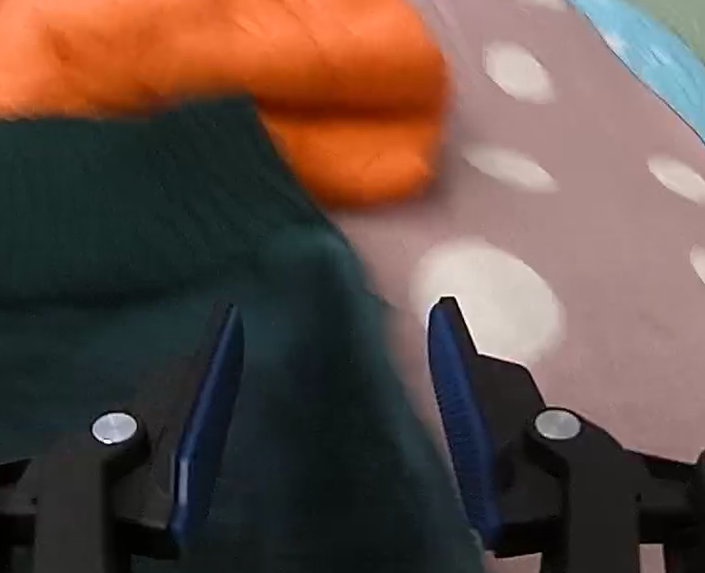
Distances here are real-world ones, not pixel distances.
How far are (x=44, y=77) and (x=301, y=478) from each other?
186mm

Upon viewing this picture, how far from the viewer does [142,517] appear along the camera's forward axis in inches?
2.75

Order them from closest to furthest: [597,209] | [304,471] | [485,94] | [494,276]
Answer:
[304,471], [494,276], [597,209], [485,94]

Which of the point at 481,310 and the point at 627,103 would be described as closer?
the point at 481,310

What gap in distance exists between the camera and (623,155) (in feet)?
1.49

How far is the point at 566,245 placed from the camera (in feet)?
1.00

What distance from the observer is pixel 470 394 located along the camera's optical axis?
93 millimetres

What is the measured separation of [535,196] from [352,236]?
156 mm

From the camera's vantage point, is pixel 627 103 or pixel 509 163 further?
pixel 627 103

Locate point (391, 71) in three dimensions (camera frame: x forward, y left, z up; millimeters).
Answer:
(258, -18, 99)

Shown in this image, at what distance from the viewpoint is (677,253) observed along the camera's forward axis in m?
0.34

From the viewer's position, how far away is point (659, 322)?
0.27 m

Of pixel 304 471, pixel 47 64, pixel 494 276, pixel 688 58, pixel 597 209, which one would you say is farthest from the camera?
pixel 688 58

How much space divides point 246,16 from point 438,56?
0.10 m

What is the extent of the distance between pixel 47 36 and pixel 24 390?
0.15 m

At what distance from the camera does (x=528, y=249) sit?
288 mm

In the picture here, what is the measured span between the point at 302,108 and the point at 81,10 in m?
0.11

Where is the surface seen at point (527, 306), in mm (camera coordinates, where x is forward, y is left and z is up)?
(250, -76, -11)

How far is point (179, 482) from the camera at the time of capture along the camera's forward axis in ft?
0.25

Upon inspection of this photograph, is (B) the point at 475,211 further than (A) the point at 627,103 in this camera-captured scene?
No

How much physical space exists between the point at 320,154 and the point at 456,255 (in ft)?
0.26

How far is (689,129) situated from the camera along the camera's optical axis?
1.697 feet

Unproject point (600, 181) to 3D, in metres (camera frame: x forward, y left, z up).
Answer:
(0.405, -0.187, 0.072)
